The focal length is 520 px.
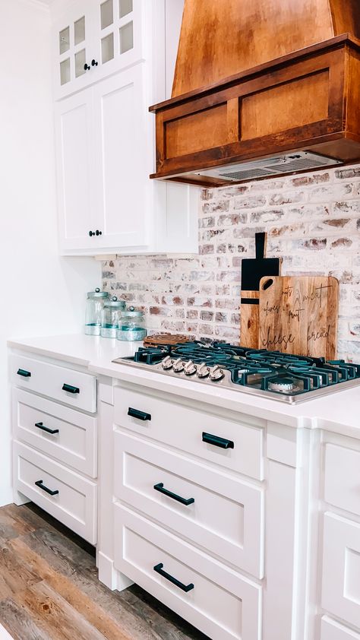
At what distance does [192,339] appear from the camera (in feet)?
8.43

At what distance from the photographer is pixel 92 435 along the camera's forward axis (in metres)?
2.22

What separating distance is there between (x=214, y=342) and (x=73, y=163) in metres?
1.25

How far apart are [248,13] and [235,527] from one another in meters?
1.68

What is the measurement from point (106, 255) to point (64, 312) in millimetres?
421

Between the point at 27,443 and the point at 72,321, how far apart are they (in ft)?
2.49

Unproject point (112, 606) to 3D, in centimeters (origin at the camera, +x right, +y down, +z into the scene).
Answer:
(-26, 111, 201)

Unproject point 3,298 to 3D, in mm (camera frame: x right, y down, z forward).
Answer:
(-949, -116, 2787)

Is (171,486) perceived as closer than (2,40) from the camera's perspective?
Yes

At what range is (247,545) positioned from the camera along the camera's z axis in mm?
1510

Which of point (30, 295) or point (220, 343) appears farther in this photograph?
point (30, 295)

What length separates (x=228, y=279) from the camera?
238cm

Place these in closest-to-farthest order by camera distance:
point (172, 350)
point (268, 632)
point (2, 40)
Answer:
point (268, 632)
point (172, 350)
point (2, 40)

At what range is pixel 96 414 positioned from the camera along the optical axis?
220cm

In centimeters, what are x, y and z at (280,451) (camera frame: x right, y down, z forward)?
(27, 35, 139)

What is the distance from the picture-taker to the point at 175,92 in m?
2.06

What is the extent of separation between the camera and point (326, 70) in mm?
1521

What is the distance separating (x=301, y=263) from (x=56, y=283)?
1.53 metres

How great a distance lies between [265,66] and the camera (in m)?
1.66

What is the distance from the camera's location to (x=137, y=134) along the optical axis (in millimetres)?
2270

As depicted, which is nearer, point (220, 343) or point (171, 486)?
point (171, 486)

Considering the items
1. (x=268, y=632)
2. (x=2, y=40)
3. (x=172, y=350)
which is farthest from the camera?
(x=2, y=40)

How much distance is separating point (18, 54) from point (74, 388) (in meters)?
1.81
